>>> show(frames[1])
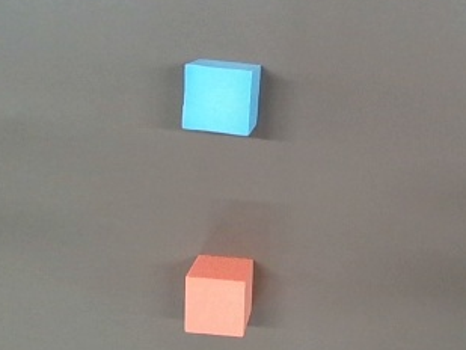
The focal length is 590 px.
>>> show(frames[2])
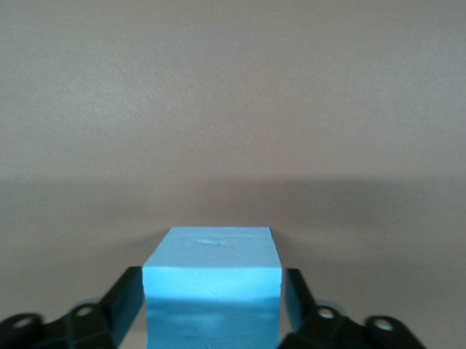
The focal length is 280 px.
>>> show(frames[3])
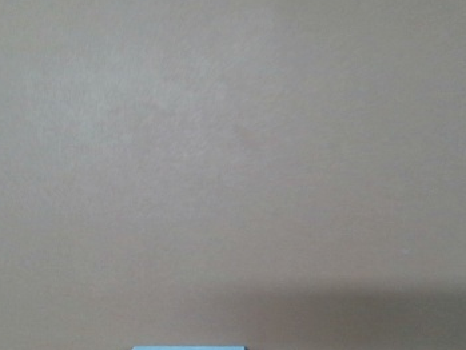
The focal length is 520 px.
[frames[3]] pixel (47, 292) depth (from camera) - 0.281 metres
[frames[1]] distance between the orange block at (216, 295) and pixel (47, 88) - 0.267 metres
